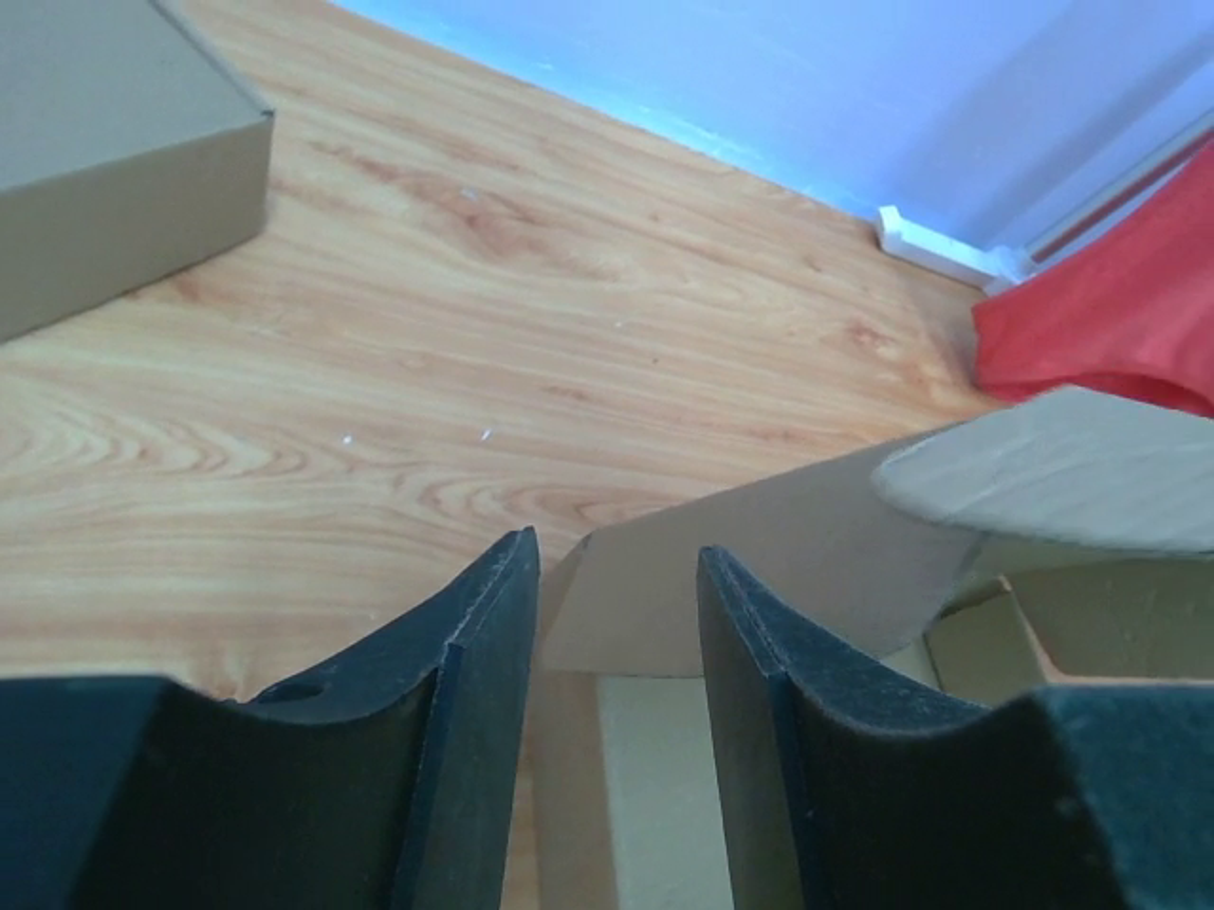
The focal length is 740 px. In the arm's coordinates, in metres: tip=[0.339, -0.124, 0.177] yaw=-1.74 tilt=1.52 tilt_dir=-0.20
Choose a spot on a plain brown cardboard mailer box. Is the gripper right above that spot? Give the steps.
Plain brown cardboard mailer box: pixel (133, 133)
Going straight down, the gripper lands at: (398, 747)
Error right in the picture ~ -0.149 m
Error up in the picture ~ 0.171 m
Picture right, in the arm's axes = (cos(yaw), sin(yaw)) = (cos(-1.74), sin(-1.74)) = (-0.168, -0.986)
Picture up, in the arm's axes = (-sin(yaw), cos(yaw)) = (0.986, -0.168)
Move = error right * picture right + error up * picture up = -0.149 * (-0.168, -0.986) + 0.171 * (0.986, -0.168) = (0.194, 0.118) m
Target = tip + move = (0.339, -0.124) + (0.194, 0.118) = (0.533, -0.006) m
Length of the move = sqrt(0.194**2 + 0.118**2) = 0.227 m
Lined up (within 0.02 m)? 0.227 >= 0.02, so no
